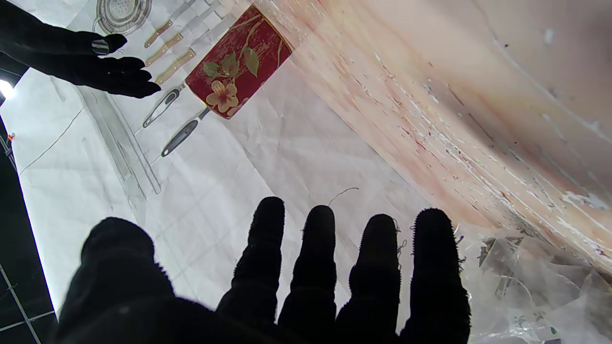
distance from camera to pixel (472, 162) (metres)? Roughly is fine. It's about 0.20 m away.
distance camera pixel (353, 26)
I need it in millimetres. Approximately 186 mm.
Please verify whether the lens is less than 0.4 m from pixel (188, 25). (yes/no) No
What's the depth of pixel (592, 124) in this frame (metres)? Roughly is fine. 0.09 m from the camera.
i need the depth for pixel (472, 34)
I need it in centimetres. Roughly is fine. I'd say 10 cm.
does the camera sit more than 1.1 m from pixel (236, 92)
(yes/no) No
